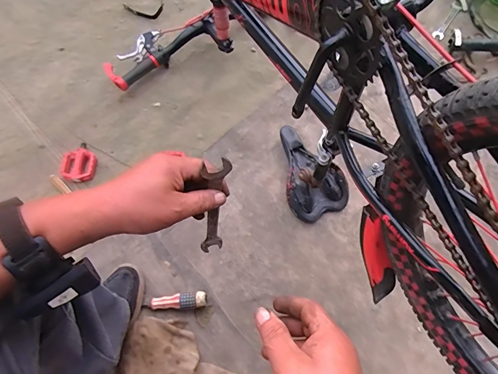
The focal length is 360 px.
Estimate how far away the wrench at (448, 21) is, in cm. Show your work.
Edges: (460, 3), (435, 39)
True size across the line of sight: about 11.8 cm
Size in pixels = sqrt((460 - 435)^2 + (39 - 3)^2) = 44 px
Depth = focal length * true size / size in pixels = 360 * 11.8 / 44 = 96.5 cm
